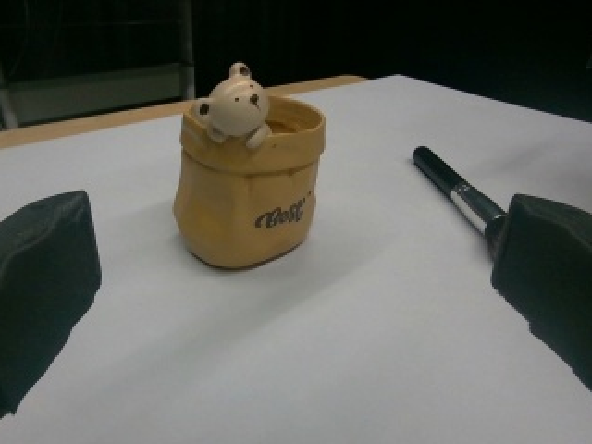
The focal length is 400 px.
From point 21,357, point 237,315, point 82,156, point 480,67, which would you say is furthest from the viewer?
point 480,67

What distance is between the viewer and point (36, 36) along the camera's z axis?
1546 millimetres

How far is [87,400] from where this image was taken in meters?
0.151

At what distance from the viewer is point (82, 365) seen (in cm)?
16.4

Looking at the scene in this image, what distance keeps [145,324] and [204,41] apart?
2303mm

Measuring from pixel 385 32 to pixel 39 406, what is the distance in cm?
140.1

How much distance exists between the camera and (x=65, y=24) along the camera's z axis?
1.588 meters

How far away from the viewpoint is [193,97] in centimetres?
179.1

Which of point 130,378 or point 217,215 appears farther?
point 217,215

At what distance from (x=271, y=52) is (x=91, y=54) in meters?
1.148

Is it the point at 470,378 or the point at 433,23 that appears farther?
the point at 433,23

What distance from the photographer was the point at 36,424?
0.141m

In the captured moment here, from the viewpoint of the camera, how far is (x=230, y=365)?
173mm

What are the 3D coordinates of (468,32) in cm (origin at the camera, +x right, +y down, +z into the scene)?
(46.0, -50.7, 110.1)

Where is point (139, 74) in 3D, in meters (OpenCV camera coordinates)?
(-0.673, -0.633, 1.680)

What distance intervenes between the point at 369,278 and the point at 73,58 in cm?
192.7

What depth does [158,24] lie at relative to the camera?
183.6 centimetres

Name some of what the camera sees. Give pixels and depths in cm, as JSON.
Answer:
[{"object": "cup", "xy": [250, 189], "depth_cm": 20.0}, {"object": "brush handle", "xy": [454, 189], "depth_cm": 31.1}]
